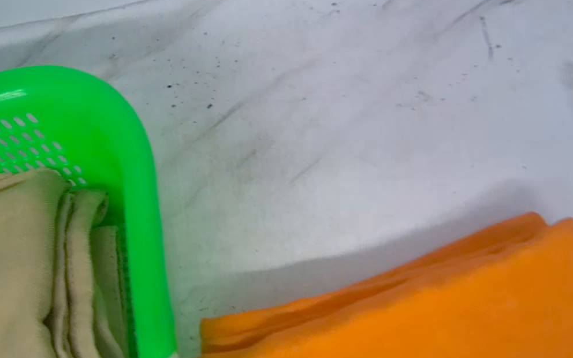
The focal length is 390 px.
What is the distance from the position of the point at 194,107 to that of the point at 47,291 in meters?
0.159

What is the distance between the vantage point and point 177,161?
288mm

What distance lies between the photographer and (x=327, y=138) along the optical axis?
293 mm

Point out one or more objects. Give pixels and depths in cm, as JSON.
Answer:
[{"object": "green basket", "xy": [151, 219], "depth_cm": 18.4}]

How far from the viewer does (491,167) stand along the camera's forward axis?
0.935 ft

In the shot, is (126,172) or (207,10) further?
(207,10)

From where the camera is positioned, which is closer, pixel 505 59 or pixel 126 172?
pixel 126 172

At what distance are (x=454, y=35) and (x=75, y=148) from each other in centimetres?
28.4

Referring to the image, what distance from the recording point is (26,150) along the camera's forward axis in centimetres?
23.4

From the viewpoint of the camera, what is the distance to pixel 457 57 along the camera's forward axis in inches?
12.36

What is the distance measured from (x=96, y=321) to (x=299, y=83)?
21.1 centimetres

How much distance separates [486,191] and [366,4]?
165 millimetres

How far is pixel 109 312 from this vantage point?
0.736ft

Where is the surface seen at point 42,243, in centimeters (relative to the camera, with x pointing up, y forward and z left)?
(-3.6, 22.2, 14.8)

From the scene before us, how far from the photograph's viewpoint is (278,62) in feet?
1.029

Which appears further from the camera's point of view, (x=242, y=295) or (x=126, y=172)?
(x=242, y=295)

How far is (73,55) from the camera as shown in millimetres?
318

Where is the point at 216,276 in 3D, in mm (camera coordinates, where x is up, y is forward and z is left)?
(-63, 260, 49)
